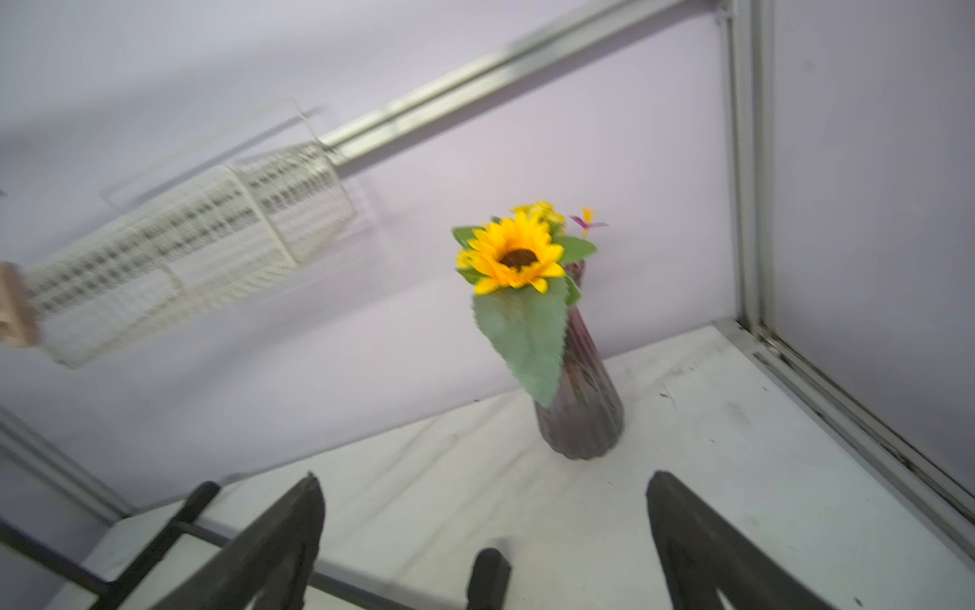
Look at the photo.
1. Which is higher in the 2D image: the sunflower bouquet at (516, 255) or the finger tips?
the sunflower bouquet at (516, 255)
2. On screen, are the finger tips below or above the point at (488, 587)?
above
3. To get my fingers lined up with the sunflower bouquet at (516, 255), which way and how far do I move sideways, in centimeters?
right: 2.7
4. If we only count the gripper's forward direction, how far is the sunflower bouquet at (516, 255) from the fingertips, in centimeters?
21.1
